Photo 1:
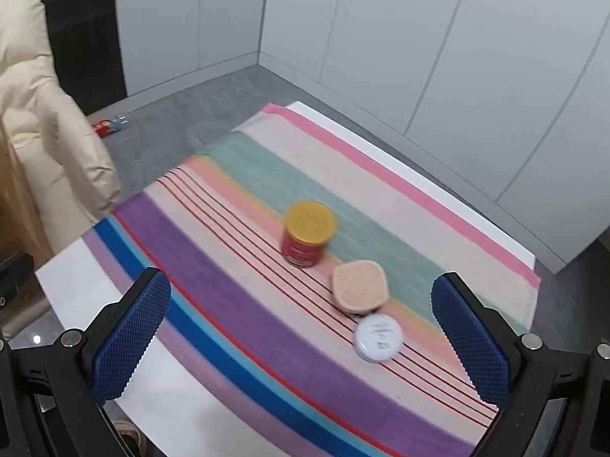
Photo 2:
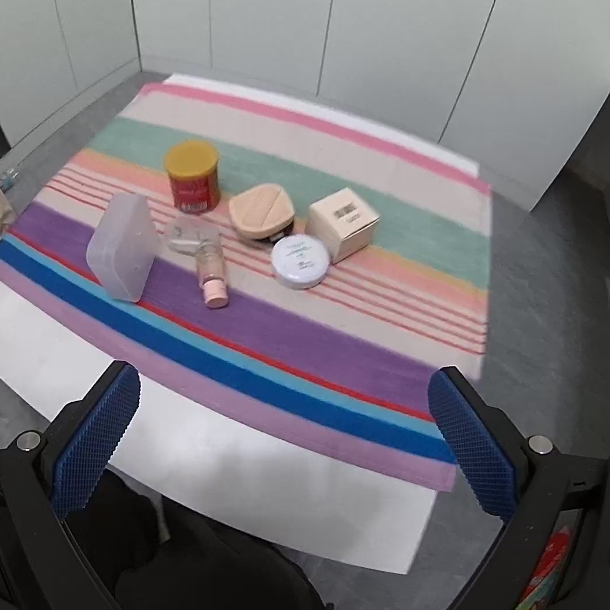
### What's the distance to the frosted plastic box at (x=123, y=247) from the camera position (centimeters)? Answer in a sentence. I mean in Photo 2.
From where the picture was taken, the frosted plastic box at (x=123, y=247) is about 27.1 centimeters away.

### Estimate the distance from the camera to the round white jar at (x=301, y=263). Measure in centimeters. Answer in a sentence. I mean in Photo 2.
The camera depth at the round white jar at (x=301, y=263) is 34.0 centimeters.

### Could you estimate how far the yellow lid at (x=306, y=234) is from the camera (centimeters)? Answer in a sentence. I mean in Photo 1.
From where the picture was taken, the yellow lid at (x=306, y=234) is about 32.8 centimeters away.

